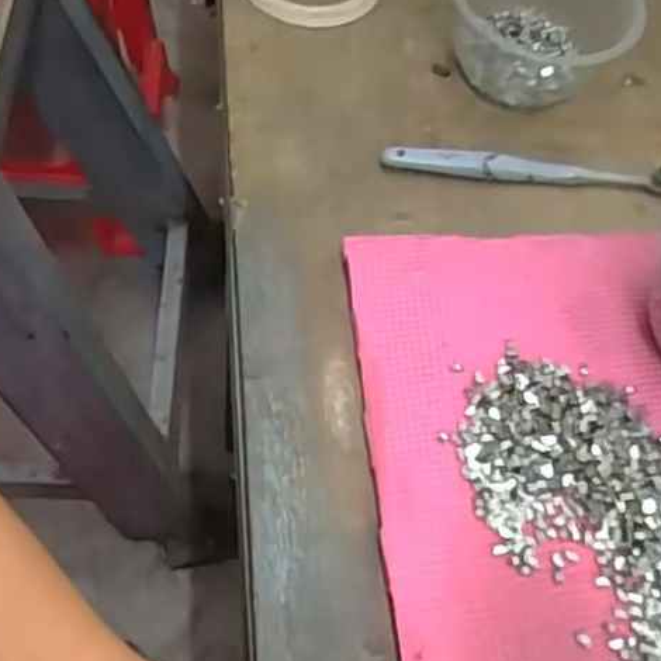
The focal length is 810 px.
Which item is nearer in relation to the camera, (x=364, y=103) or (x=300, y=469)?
(x=300, y=469)

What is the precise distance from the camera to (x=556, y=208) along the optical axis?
1.561ft

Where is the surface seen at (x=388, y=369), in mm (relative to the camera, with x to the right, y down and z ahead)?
(29, 19, 404)

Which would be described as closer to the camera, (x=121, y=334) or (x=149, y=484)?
(x=149, y=484)

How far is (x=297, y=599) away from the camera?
0.36 meters

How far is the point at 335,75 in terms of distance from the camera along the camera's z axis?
498 mm

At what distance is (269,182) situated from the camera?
0.47 meters

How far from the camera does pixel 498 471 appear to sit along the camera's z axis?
0.38 meters

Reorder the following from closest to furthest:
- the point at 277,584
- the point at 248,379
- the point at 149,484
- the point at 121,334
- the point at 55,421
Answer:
the point at 277,584
the point at 248,379
the point at 55,421
the point at 149,484
the point at 121,334

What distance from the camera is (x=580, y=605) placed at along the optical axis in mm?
363

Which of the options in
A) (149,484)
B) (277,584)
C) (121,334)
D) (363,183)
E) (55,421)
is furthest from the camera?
(121,334)

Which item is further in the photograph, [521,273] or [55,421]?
[55,421]

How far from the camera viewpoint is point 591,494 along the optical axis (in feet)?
1.25

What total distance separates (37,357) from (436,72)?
413mm

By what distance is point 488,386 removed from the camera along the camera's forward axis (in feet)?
1.31

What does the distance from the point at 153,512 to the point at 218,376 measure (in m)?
0.22

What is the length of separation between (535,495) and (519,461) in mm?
16

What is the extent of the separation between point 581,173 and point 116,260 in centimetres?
86.8

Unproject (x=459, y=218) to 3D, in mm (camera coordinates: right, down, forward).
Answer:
(74, -65, 466)

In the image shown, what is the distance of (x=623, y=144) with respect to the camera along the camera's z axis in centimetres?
49.2

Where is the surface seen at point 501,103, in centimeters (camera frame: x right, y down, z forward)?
(10.6, -14.2, 49.7)

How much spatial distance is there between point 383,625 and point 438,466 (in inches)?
2.92

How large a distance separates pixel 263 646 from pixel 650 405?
220 mm
